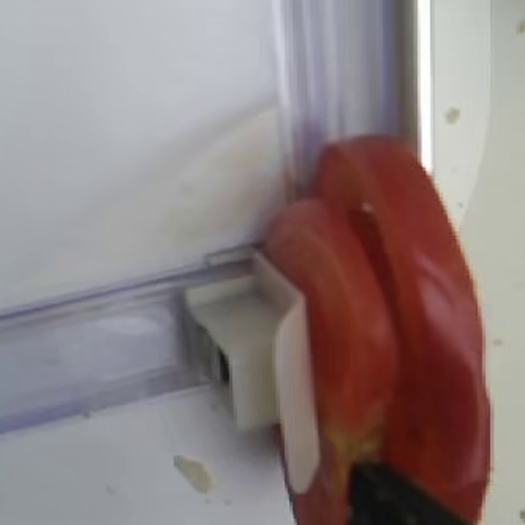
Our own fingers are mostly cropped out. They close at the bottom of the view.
How far are you from the red tomato slice at pixel (312, 245)? Measure from the fingertips. -> 0.064 m.
